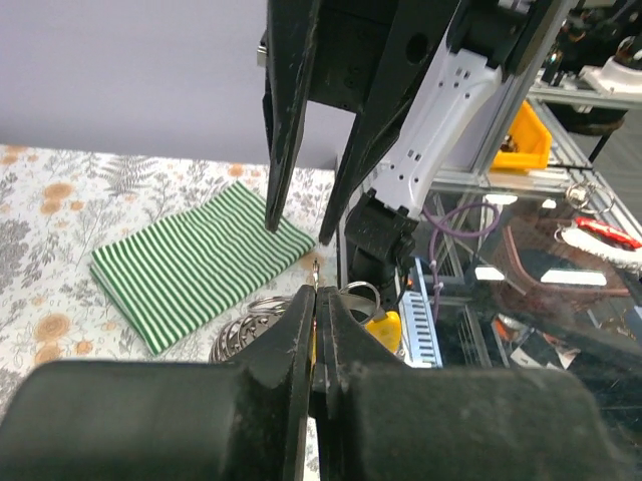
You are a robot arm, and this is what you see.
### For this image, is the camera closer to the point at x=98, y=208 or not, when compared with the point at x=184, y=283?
Nope.

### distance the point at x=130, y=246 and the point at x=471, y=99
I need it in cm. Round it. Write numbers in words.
Fifty centimetres.

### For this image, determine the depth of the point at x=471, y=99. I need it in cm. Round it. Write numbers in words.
Forty-four centimetres.

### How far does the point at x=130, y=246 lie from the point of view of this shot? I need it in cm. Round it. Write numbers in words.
Fifty-six centimetres.

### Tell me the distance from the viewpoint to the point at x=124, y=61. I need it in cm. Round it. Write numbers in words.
Sixty-seven centimetres.

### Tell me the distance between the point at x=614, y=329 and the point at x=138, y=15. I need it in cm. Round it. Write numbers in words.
Eighty-eight centimetres.

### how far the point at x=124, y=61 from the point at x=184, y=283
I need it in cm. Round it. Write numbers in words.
Forty-two centimetres.

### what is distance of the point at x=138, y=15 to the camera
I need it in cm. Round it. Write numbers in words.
Sixty-two centimetres.

